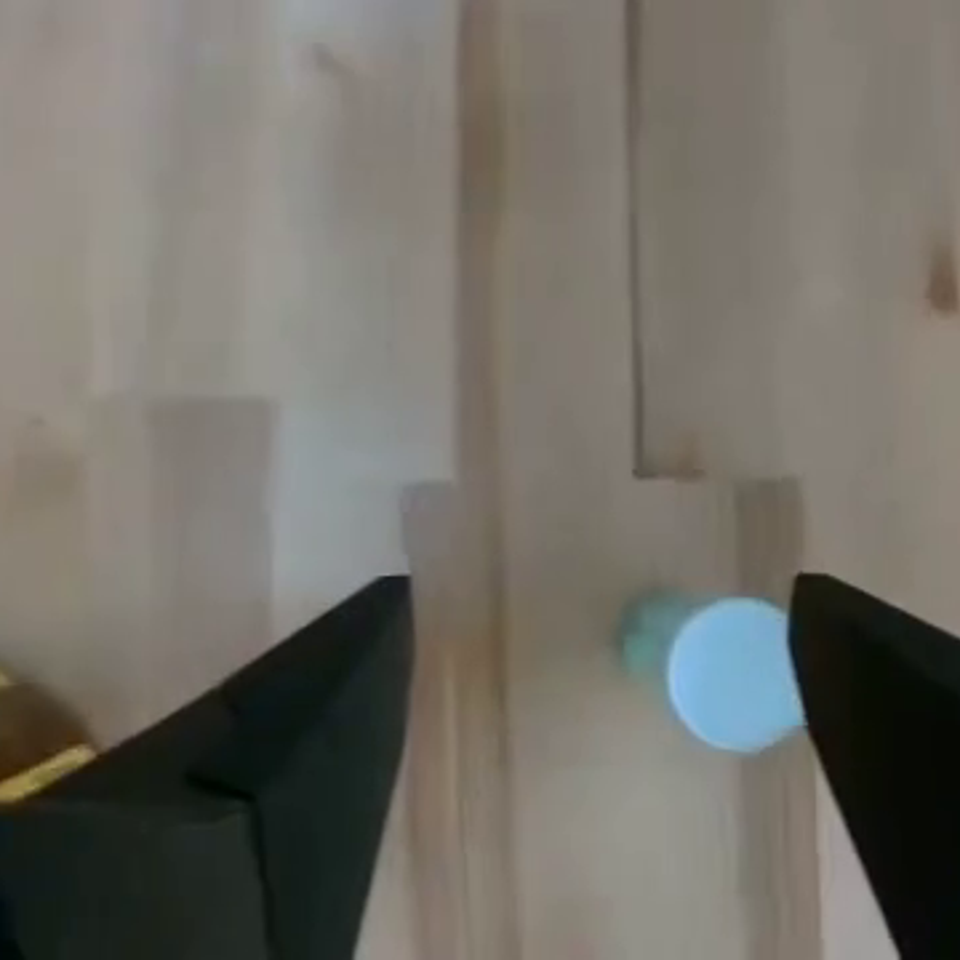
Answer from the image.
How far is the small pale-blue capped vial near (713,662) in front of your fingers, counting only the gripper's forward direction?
That'd be 3.6cm.
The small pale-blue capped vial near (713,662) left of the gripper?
nope
